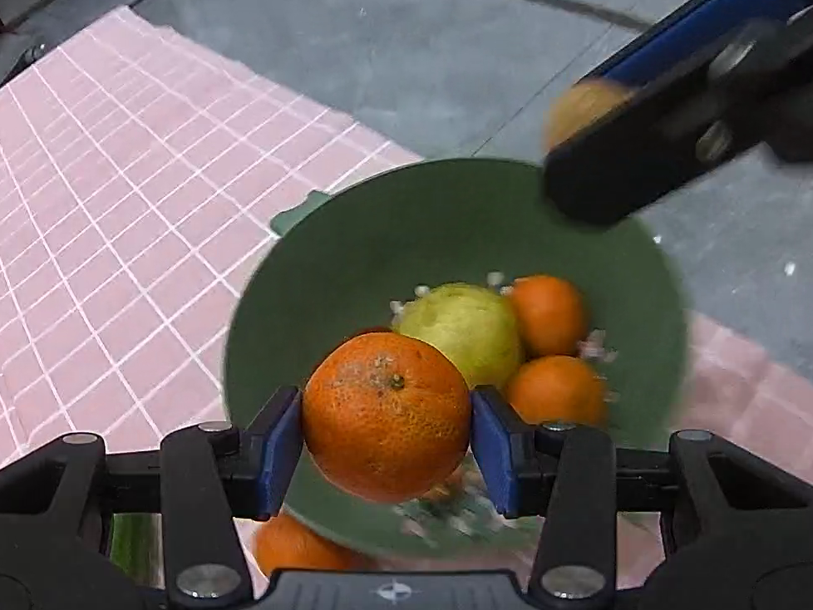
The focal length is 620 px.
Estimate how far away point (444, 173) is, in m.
0.30
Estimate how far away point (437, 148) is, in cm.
106.7
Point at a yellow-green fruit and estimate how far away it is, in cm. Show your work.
Location: (470, 322)
Endpoints: (425, 294), (518, 366)
Size in the image = √((518 − 425)² + (366 − 294)²) = 118 px
Physical size ≈ 5.1 cm
Depth = focal length × physical size / size in the image = 620 × 5.1 / 118 = 26.8 cm
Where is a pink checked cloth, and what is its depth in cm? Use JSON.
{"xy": [50, 277], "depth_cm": 43.0}
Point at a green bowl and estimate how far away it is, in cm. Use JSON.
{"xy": [438, 221], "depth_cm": 31.6}
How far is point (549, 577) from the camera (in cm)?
6.2
